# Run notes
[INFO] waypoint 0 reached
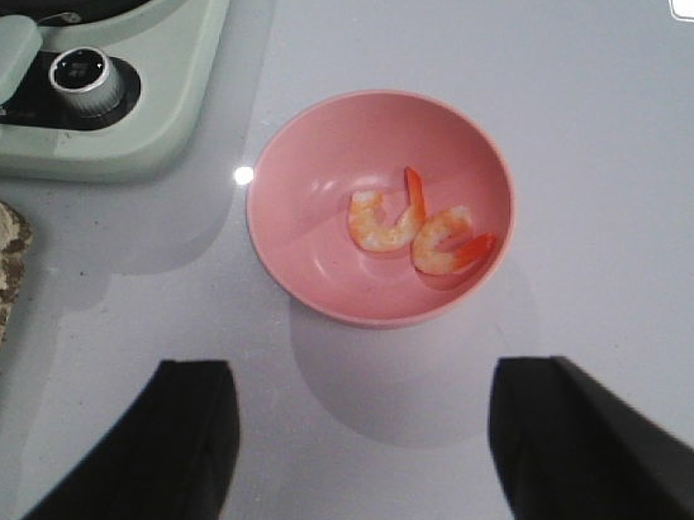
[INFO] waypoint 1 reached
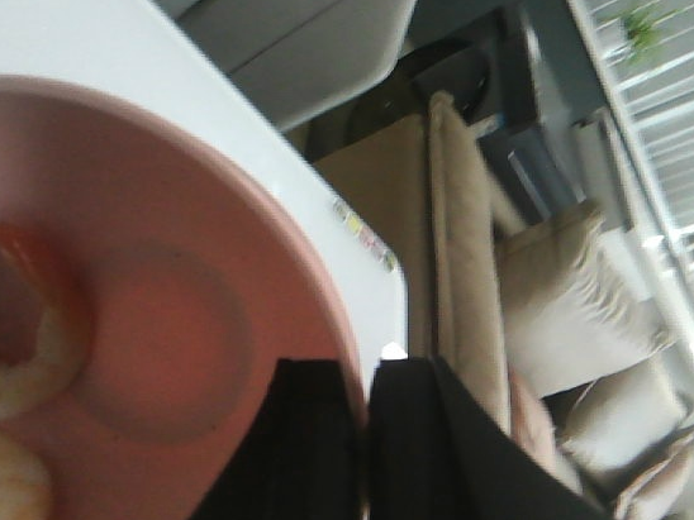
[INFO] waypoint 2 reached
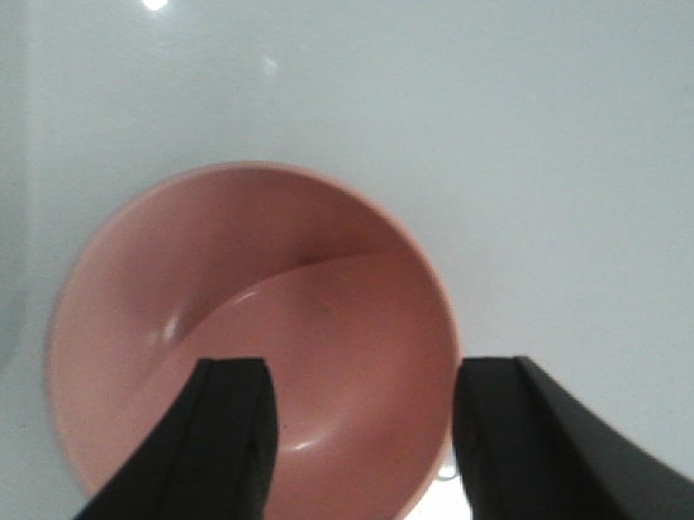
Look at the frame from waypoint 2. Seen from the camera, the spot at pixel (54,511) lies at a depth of 255 millimeters.
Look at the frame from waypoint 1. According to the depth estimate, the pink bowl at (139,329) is 176 millimeters from the camera.
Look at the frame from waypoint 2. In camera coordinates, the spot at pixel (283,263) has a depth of 245 millimeters.
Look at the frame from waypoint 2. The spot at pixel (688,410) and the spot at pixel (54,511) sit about 256 millimeters from each other.
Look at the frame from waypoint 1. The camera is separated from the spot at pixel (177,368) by 174 millimeters.
